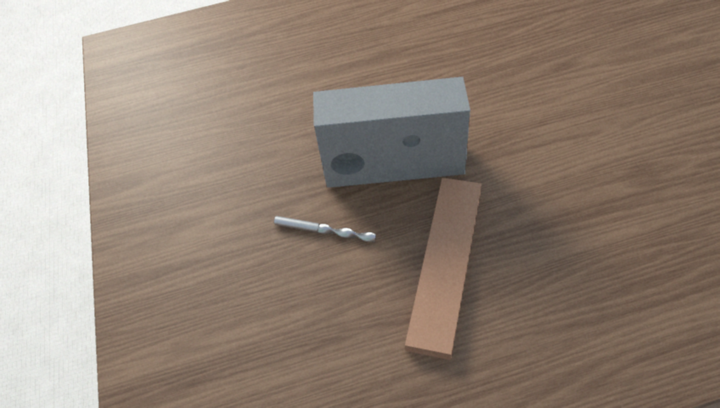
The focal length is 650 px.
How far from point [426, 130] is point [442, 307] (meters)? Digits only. 0.137
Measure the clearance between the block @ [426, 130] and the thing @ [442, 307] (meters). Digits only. 0.009
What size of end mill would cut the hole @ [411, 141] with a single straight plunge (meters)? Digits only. 0.014
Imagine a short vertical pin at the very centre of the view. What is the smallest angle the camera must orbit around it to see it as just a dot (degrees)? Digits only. 36
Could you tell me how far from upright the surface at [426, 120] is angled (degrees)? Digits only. 0
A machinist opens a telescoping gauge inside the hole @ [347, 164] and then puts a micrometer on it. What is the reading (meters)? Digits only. 0.028
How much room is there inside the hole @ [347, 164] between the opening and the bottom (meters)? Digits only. 0.016
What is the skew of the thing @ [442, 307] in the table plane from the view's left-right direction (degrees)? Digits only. 76
